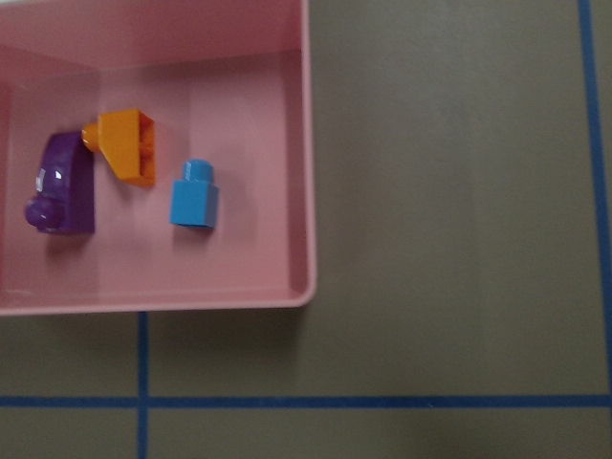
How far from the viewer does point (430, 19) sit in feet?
1.304

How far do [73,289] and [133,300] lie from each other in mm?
62

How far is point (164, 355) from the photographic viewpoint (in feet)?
1.296

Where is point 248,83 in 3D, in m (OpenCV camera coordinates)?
(-0.055, -0.135, 0.413)

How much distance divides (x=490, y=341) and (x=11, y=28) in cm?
47.5

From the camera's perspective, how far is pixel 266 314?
38.8 cm

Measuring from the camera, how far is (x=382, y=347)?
373 mm

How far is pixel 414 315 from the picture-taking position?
0.372 m

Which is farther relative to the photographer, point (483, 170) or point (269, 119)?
point (269, 119)

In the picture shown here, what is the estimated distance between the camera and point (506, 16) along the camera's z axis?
38.9 cm

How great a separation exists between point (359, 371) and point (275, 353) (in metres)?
0.073

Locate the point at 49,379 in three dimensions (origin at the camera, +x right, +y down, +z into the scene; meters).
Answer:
(-0.238, 0.139, 0.406)

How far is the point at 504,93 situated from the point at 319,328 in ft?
0.849

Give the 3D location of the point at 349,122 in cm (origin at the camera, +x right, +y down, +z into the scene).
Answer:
(3.8, -9.4, 39.6)

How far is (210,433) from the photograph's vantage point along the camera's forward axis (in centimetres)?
38.3

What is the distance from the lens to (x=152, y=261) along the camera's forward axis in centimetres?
40.5

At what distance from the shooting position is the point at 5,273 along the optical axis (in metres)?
0.423

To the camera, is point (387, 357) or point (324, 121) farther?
point (324, 121)

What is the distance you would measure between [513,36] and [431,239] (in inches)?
7.60

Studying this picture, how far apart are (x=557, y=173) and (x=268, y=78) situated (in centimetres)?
26.6

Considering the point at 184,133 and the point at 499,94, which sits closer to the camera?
the point at 499,94
